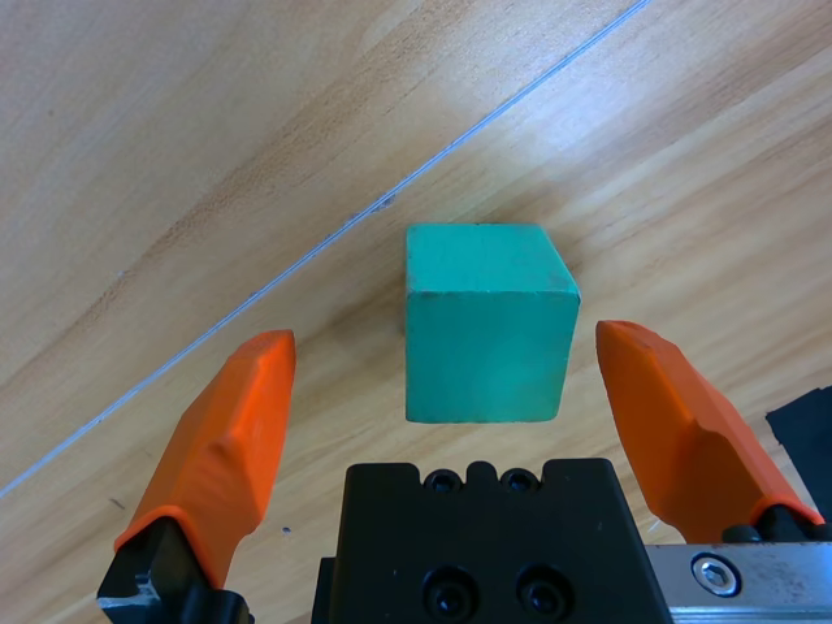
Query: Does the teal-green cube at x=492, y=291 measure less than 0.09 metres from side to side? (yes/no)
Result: yes
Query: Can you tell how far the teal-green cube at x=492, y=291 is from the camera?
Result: roughly 11.6 centimetres
